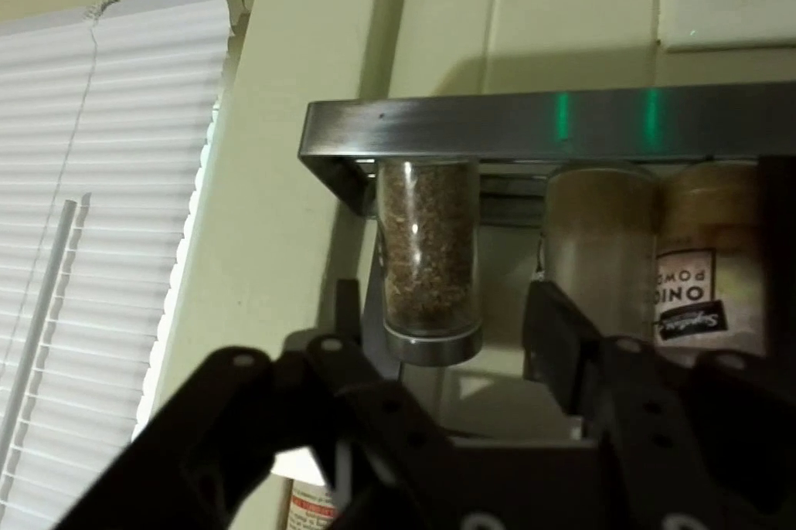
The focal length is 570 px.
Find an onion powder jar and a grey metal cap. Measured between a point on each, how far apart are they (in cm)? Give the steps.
Onion powder jar: at (708, 283), depth ≈ 20.4 cm
Grey metal cap: at (434, 347), depth ≈ 23.8 cm
Difference across the image ≈ 9.7 cm
Depth difference = 23.8 - 20.4 = 3.4 cm
Distance = √(difference across the image² + depth difference²) = √(9.7² + 3.4²) = 10.3 cm
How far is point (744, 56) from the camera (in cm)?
26.5
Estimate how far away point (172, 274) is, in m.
0.46
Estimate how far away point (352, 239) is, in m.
0.31
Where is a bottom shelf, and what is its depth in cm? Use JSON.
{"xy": [457, 124], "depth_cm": 21.6}
